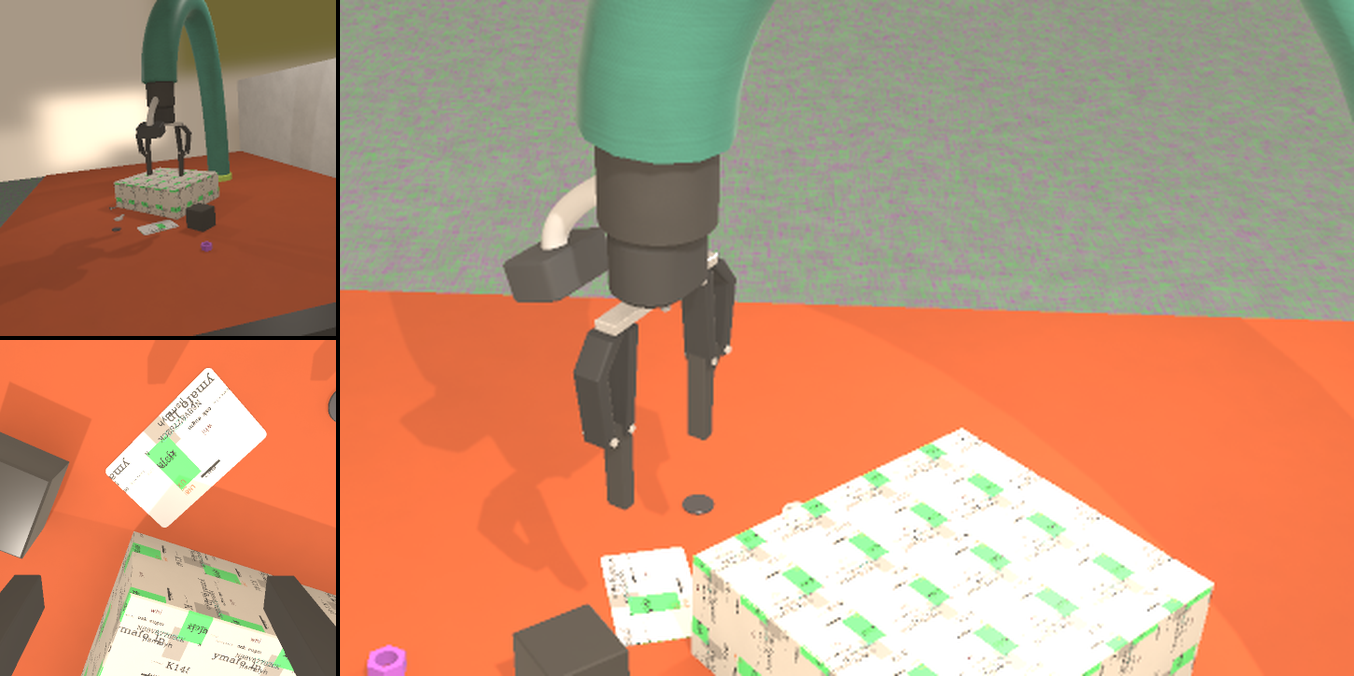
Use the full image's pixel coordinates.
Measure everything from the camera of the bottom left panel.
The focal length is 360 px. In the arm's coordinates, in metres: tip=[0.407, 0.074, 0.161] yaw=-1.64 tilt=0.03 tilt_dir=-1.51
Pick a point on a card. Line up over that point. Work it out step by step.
Card: at (187, 449)
Where the gripper would land: (147, 489)
Error right in the picture ≈ 0.024 m
Error up in the picture ≈ 0.025 m
Picture right, in the arm's axes = (cos(yaw), sin(yaw)) = (cos(-1.64), sin(-1.64)) = (-0.069, -0.998)
Picture up, in the arm's axes = (-sin(yaw), cos(yaw)) = (0.998, -0.069)
Move = error right × picture right + error up × picture up = 0.024 × (-0.069, -0.998) + 0.025 × (0.998, -0.069) = (0.023, -0.026) m
New position = tip + move = (0.407, 0.074) + (0.023, -0.026) = (0.430, 0.048) m
Length of the move = √(0.023² + (-0.026)²) = 0.035 m
Lined up to begin with (within 0.02 m)? 0.035 ≥ 0.02, so no
